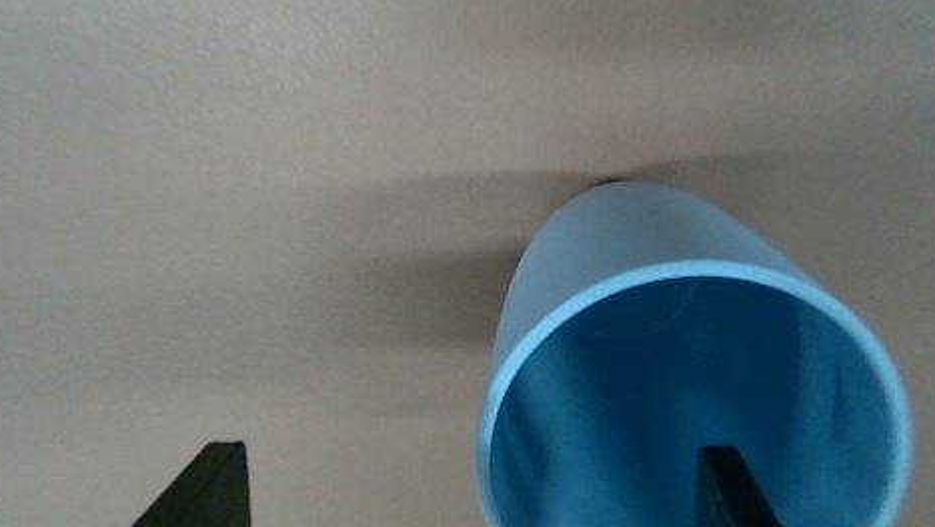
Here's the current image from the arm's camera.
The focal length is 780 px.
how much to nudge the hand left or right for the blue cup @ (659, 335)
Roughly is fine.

From here, 5 cm to the right.

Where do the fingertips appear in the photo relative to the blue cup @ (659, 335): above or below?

The fingertips appear below the blue cup @ (659, 335) in the photo.

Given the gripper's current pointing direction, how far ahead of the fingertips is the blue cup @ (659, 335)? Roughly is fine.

7 cm along the approach axis.

